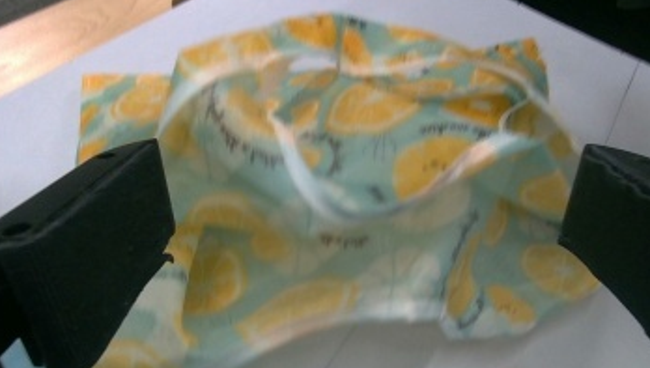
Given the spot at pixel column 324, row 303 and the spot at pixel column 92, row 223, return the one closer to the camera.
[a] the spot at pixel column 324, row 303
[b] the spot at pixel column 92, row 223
b
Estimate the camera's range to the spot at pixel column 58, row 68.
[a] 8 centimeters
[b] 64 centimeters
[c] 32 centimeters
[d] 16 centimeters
c
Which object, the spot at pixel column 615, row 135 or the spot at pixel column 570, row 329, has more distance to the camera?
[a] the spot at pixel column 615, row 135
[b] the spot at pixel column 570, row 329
a
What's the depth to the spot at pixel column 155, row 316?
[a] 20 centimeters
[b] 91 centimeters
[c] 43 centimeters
a
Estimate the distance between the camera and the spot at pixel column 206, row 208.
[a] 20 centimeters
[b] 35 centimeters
a
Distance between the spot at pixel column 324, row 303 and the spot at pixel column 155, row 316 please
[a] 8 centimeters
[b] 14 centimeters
a
